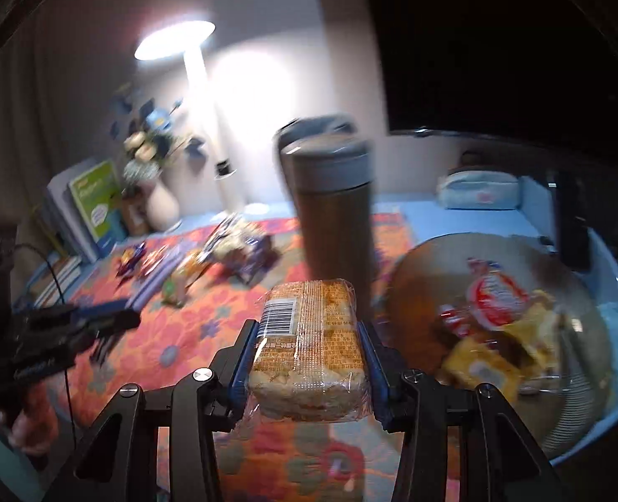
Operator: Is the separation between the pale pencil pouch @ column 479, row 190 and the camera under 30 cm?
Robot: No
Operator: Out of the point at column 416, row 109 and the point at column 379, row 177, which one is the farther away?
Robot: The point at column 379, row 177
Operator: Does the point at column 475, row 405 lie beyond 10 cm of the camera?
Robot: No
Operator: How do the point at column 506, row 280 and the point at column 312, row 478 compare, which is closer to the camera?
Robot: The point at column 312, row 478
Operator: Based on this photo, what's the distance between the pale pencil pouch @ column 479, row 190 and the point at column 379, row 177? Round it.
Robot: Roughly 23 cm
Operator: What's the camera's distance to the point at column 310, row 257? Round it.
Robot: Roughly 22 cm
